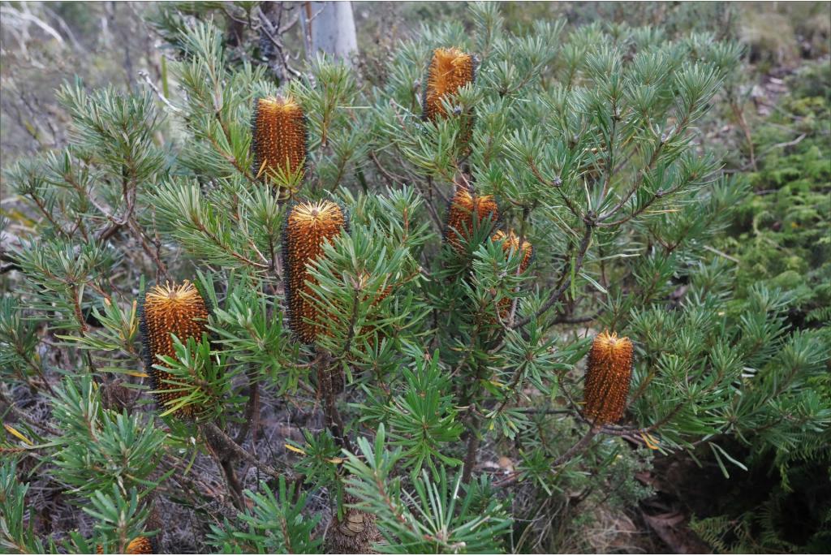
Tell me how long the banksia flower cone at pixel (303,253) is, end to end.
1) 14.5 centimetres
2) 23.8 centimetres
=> 1
